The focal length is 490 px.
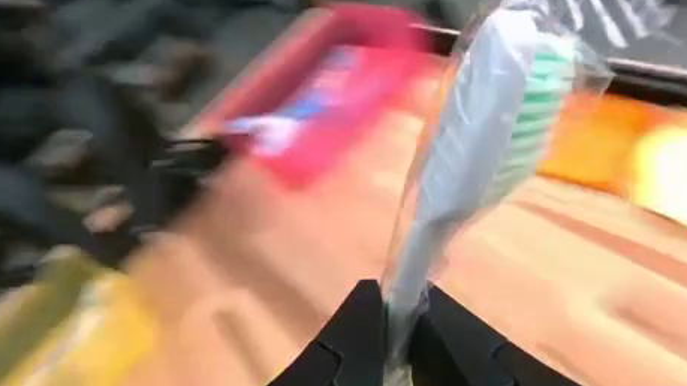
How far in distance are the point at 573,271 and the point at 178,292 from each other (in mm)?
420

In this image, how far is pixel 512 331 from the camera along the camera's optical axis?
0.340 metres

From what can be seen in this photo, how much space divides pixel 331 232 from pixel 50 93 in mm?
306

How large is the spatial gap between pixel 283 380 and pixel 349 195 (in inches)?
18.09

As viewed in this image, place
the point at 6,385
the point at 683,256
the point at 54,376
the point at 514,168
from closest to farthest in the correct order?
the point at 514,168 < the point at 683,256 < the point at 54,376 < the point at 6,385

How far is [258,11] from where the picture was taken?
134.10 inches

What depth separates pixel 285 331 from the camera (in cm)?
44.2

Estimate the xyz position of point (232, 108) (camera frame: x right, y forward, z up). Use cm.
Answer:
(-14.8, 65.9, 11.3)

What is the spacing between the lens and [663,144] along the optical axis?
369 millimetres

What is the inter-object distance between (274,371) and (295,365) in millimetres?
381

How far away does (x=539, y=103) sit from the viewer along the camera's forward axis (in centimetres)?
7.1

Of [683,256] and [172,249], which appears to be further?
[172,249]

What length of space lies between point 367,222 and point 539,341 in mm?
205

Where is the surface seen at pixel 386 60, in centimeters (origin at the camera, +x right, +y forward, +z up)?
(5.1, 56.9, 15.3)

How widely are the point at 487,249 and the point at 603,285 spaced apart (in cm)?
9.2

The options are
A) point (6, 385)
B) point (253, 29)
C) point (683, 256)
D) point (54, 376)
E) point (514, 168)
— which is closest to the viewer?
point (514, 168)

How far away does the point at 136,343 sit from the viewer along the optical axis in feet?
1.712

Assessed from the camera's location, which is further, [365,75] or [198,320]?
[365,75]

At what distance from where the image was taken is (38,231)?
222mm

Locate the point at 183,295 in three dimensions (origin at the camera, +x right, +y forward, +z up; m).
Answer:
(-0.182, 0.550, -0.117)

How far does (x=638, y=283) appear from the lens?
31.8 centimetres

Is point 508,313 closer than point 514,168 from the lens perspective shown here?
No

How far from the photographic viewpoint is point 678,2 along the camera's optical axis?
66.13 inches
